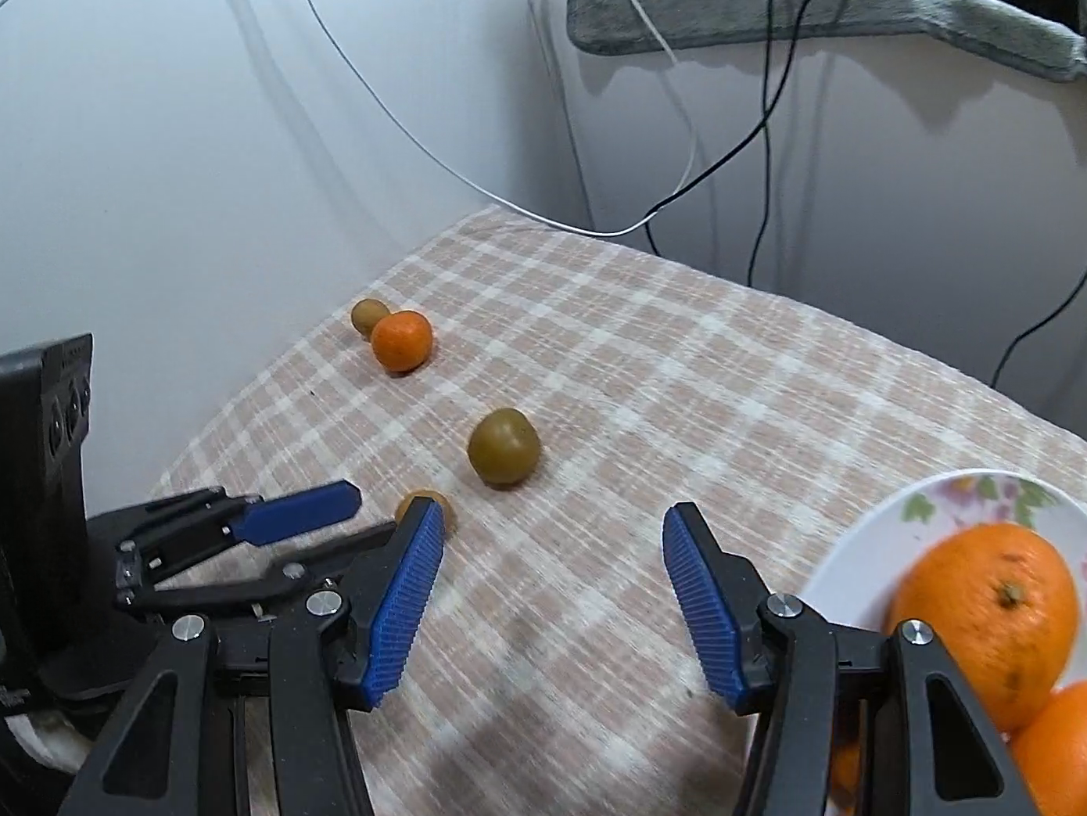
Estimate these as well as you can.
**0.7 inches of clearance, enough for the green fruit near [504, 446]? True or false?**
false

